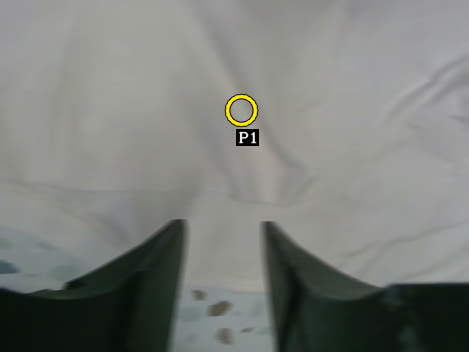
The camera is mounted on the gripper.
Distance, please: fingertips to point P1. The distance from the fingertips to point P1 is 103 mm.
